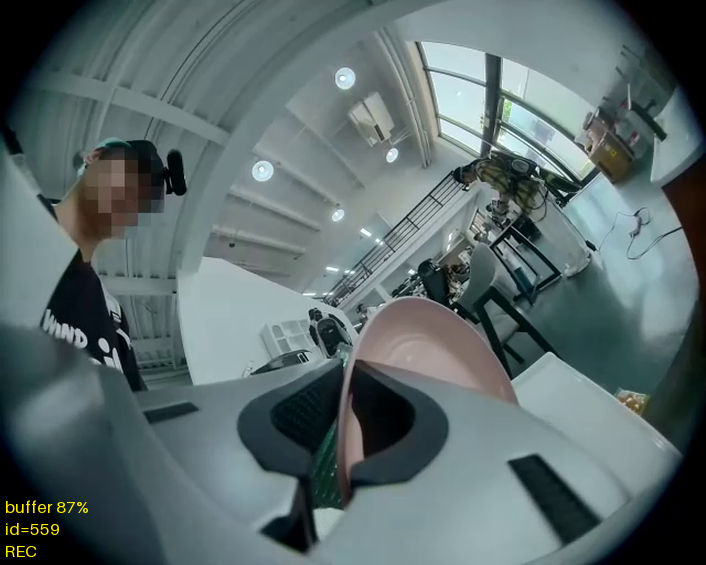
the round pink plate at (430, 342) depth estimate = 0.16 metres
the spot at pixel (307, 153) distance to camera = 4.11 metres
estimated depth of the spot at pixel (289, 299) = 3.51 metres
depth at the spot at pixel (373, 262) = 6.29 metres
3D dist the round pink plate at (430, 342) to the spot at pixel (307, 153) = 5.57 metres
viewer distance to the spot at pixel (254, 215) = 4.65 metres
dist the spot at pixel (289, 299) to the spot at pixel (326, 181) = 4.12 metres
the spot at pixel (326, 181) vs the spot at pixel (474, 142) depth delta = 1.95 metres
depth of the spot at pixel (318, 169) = 4.67 metres
